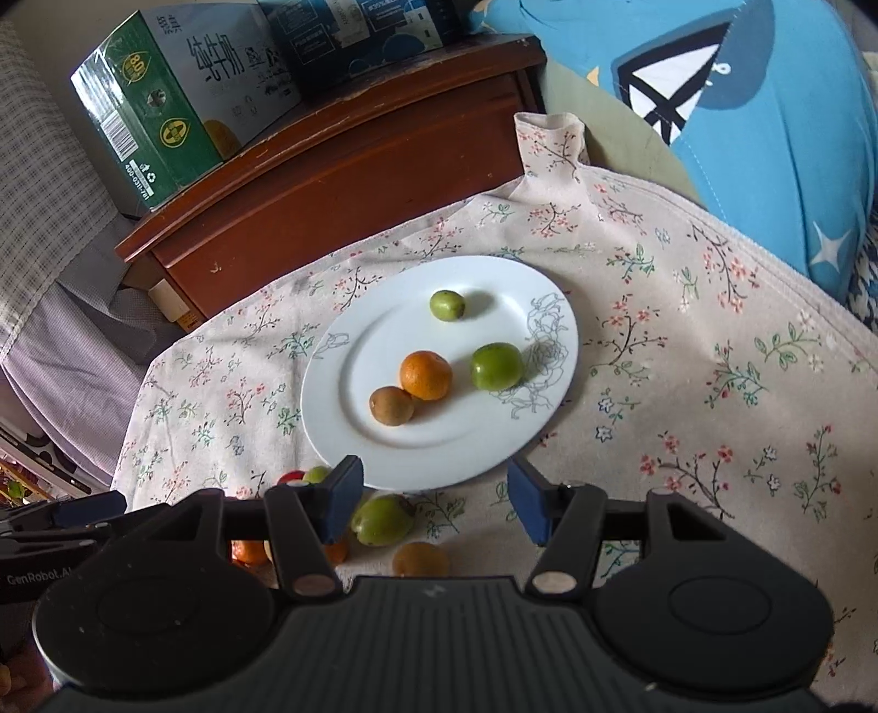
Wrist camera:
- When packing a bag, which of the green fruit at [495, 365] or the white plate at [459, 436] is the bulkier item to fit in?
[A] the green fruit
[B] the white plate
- [B] the white plate
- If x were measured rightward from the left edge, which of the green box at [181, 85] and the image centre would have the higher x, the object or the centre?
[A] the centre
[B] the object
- [A] the centre
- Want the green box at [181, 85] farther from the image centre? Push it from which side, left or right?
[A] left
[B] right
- [B] right
